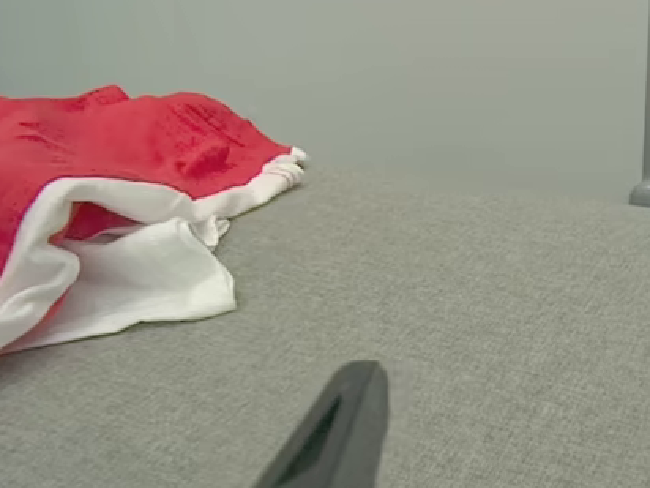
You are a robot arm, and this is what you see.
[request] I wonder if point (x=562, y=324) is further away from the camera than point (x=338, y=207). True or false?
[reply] false
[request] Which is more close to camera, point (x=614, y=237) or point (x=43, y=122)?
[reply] point (x=614, y=237)
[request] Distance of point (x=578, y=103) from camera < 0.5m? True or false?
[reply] false
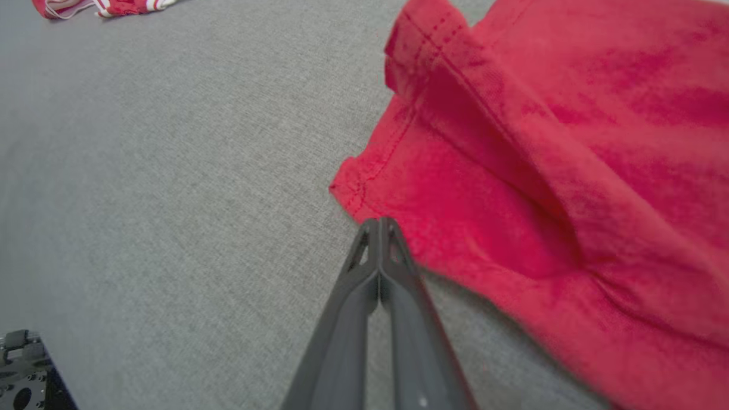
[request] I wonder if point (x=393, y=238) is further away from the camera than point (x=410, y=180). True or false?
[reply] false
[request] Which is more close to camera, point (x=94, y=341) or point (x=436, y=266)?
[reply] point (x=436, y=266)
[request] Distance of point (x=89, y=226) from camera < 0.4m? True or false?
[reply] true
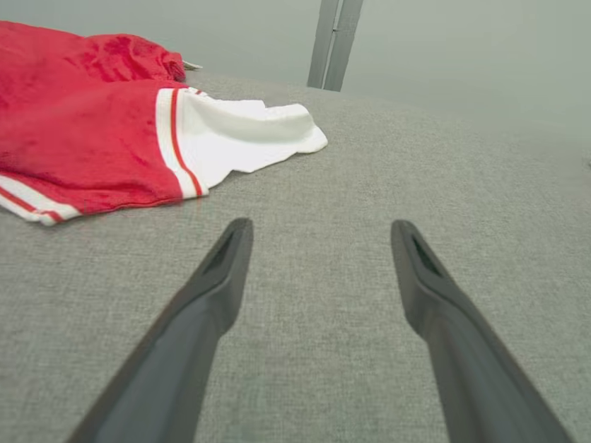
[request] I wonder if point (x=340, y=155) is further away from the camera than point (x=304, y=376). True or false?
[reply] true
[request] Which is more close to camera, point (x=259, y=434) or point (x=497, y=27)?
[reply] point (x=259, y=434)
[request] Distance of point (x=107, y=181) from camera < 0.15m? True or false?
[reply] false
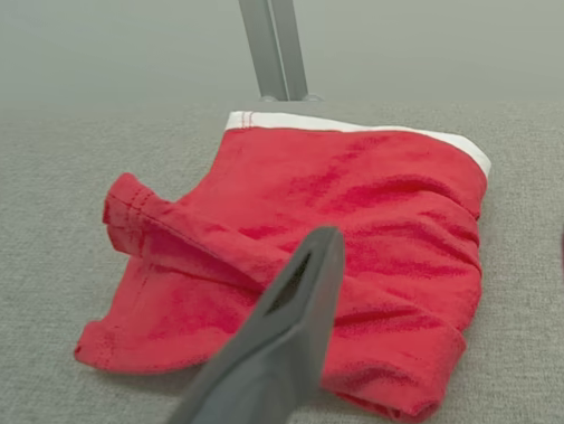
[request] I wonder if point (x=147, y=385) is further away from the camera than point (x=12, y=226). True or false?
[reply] false
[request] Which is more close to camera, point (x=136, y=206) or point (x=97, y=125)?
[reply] point (x=136, y=206)
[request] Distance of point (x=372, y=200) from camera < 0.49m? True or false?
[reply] true
